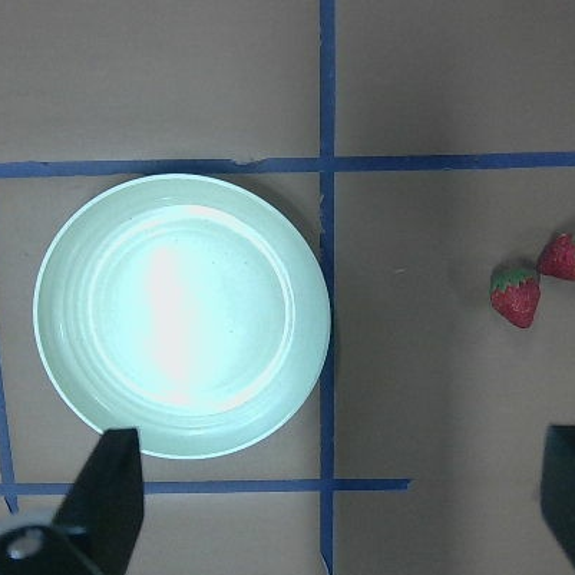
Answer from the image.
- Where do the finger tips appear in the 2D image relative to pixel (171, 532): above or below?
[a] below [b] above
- [b] above
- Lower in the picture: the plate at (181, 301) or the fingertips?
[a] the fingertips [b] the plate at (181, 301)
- [a] the fingertips
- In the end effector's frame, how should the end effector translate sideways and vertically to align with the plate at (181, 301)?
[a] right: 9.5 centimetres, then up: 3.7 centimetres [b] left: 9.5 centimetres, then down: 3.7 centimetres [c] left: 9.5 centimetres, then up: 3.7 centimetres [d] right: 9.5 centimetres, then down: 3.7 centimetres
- [b] left: 9.5 centimetres, then down: 3.7 centimetres
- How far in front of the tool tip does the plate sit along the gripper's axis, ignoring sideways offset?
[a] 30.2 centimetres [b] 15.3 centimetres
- [a] 30.2 centimetres
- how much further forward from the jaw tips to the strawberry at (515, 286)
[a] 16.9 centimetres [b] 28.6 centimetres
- [b] 28.6 centimetres
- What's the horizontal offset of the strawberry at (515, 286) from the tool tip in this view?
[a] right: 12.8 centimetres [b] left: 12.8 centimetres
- [a] right: 12.8 centimetres
